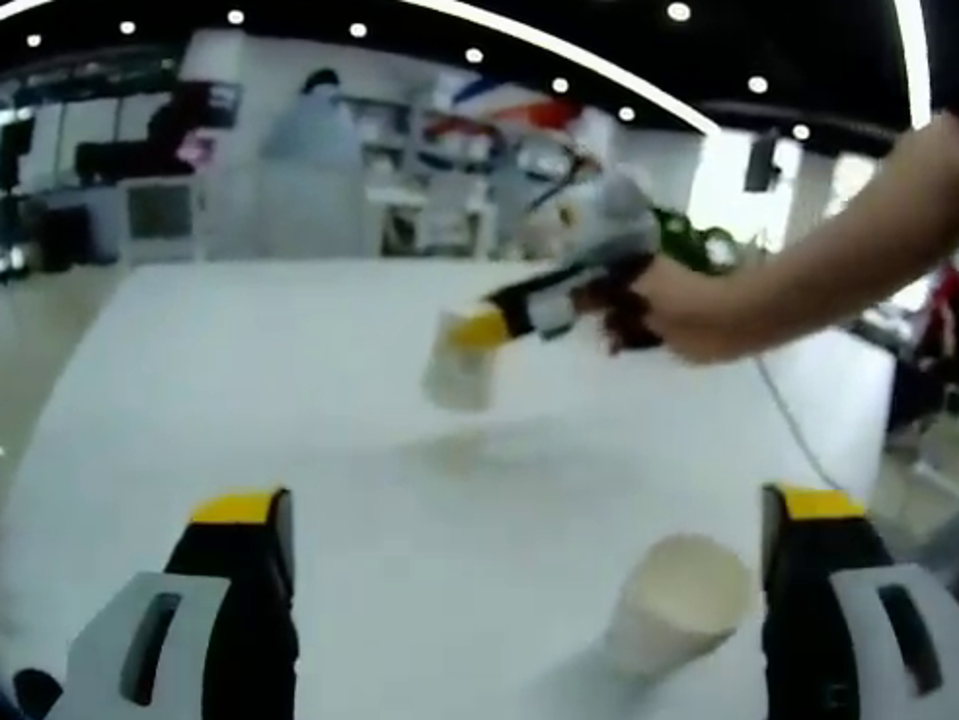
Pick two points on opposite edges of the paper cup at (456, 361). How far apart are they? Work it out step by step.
Actual size ≈ 5.5 cm
Edges: (429, 359), (493, 365)
Size in pixels = √((493 - 429)² + (365 - 359)²) = 64 px
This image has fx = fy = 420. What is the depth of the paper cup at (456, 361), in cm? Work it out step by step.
Distance from the camera = focal length · actual size / size in pixels = 420 · 5.5 / 64 = 36.1 cm
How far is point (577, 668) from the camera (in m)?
0.200
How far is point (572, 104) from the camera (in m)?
5.819
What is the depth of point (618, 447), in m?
0.469
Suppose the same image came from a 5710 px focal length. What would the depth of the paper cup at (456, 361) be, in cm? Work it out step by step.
Distance from the camera = focal length · actual size / size in pixels = 5710 · 5.5 / 64 = 490.7 cm
